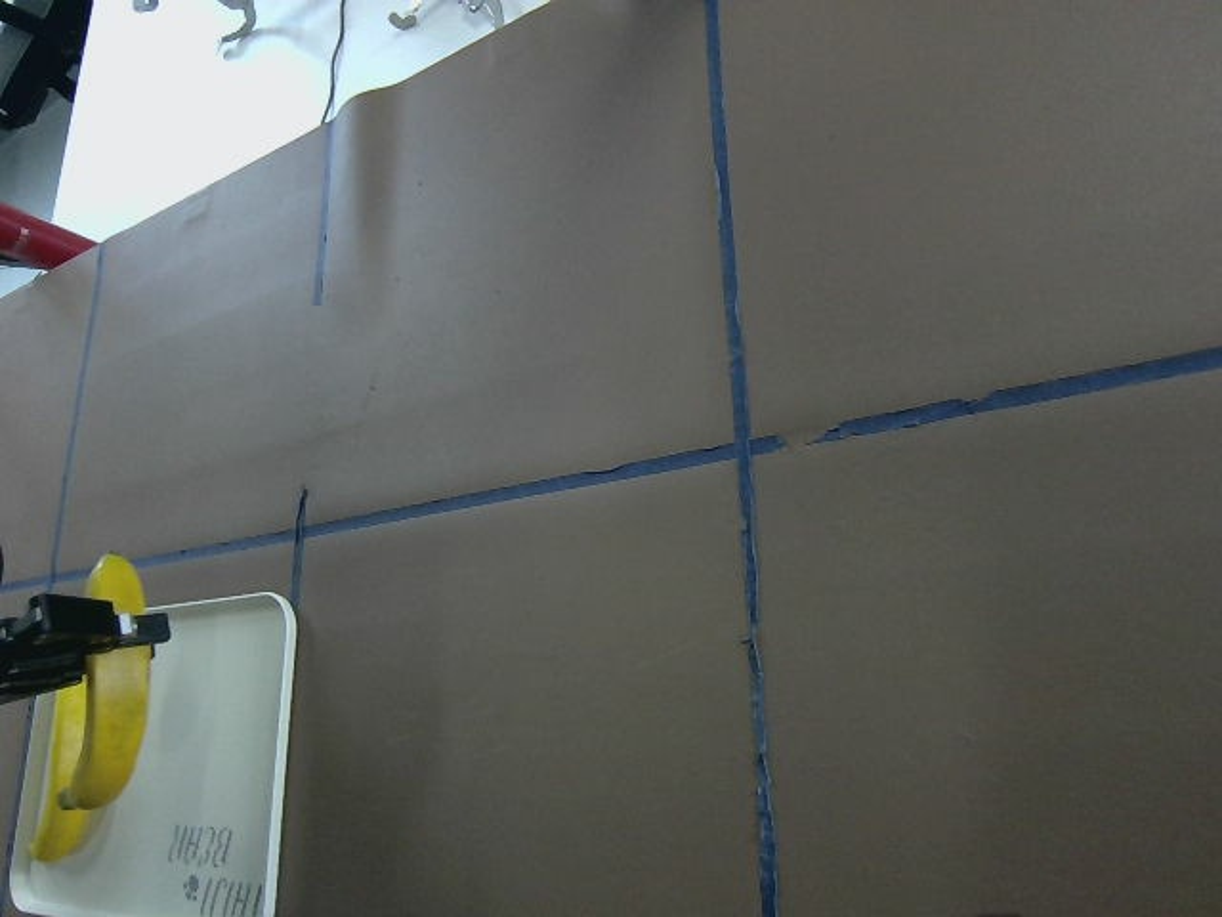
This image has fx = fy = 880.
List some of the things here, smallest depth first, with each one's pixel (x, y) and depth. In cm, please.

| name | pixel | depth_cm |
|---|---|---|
| white tray | [195, 830] | 71.4 |
| red cylinder | [25, 239] | 116.7 |

